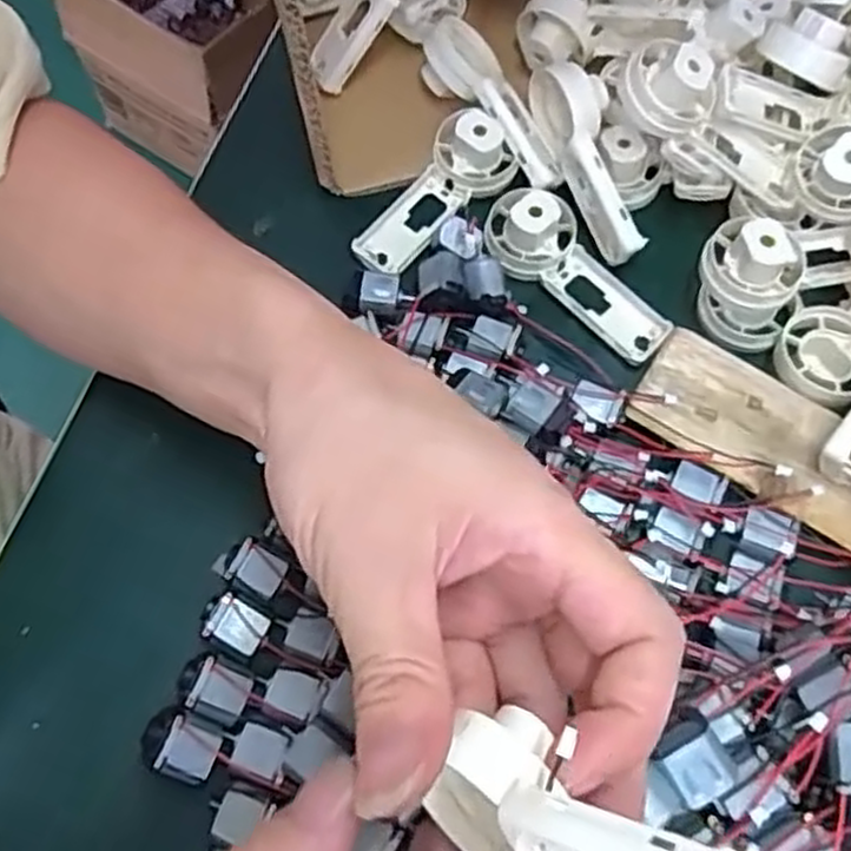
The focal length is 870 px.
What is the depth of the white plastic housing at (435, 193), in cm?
38.9
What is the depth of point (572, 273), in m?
0.365
